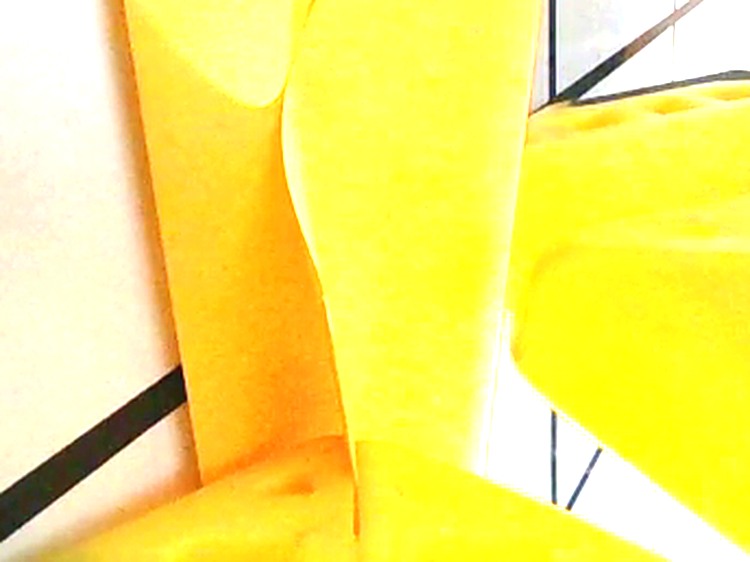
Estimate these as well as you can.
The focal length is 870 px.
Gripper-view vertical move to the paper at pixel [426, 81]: Up.
